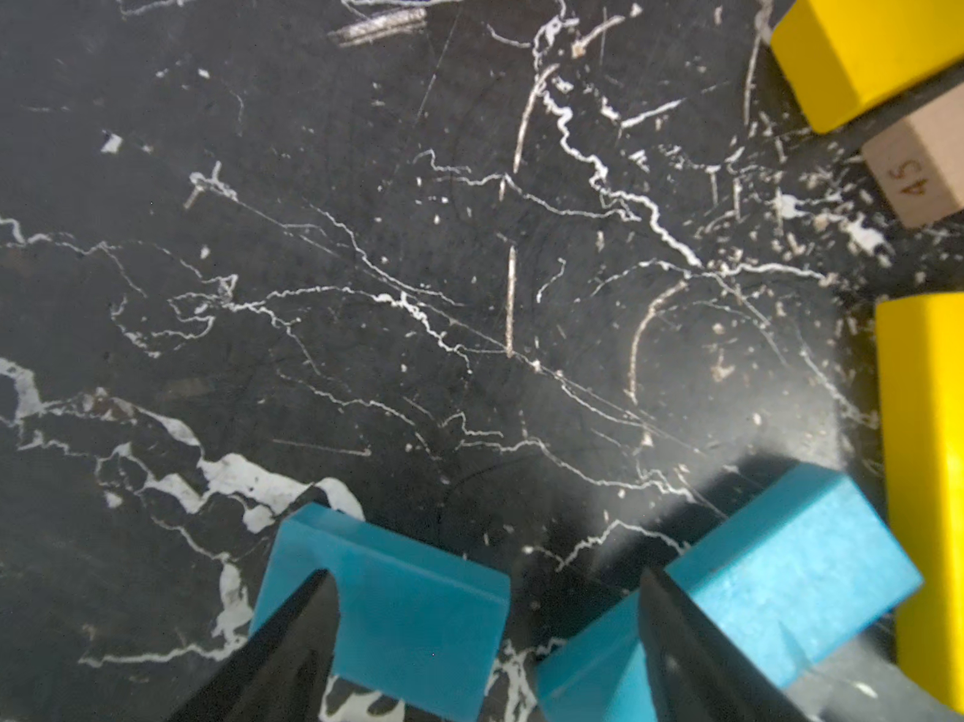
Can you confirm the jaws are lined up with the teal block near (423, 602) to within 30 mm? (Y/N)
Y
